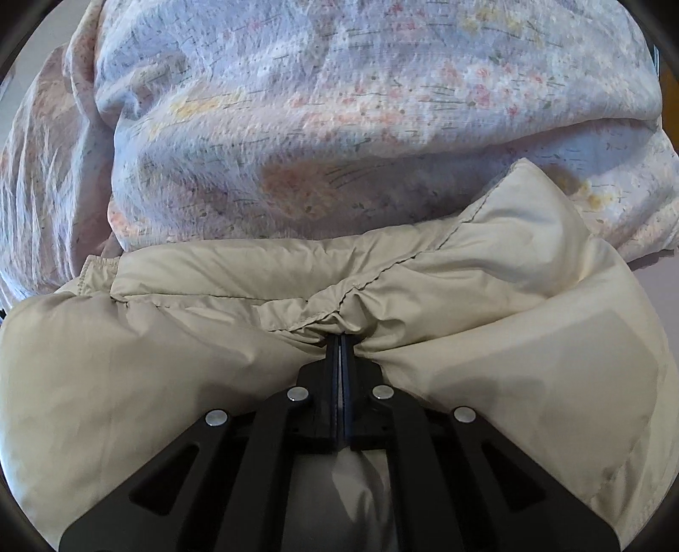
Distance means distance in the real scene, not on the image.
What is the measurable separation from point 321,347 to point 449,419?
0.065 meters

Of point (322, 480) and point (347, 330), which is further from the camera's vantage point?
point (347, 330)

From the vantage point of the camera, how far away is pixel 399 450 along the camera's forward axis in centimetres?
5.2

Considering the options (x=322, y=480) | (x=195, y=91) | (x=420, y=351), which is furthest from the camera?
(x=195, y=91)

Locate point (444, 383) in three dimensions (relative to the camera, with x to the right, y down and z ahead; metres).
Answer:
(0.038, 0.039, 0.084)

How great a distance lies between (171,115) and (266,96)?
7.1 centimetres

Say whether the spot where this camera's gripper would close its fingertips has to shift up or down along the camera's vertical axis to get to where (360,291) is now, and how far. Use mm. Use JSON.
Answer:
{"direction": "up", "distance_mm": 30}

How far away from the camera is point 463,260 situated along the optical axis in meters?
0.103

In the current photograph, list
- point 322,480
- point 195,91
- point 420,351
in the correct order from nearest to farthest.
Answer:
point 322,480 < point 420,351 < point 195,91

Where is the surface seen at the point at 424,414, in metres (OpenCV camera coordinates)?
(0.024, 0.039, 0.063)

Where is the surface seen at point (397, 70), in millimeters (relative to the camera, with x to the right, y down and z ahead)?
(29, -102, 97)

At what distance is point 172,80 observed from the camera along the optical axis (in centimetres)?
11.2

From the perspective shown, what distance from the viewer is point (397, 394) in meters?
0.073

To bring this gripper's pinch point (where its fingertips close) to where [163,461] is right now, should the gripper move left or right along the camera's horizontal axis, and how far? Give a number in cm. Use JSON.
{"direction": "left", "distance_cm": 4.6}

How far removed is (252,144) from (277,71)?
0.145ft

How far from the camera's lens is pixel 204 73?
110 mm

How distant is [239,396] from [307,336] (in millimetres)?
39

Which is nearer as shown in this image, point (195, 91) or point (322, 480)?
point (322, 480)

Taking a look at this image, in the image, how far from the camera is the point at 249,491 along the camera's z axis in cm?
3.9

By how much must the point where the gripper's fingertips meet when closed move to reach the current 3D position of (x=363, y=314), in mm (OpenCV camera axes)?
(9, -21, -22)

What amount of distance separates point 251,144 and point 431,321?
12.2 cm

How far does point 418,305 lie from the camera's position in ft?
0.333

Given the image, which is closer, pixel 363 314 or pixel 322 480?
pixel 322 480

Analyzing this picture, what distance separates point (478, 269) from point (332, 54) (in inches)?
4.93

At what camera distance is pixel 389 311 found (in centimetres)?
10.4

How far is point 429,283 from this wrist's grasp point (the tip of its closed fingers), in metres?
0.056

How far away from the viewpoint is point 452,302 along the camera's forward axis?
0.324 ft
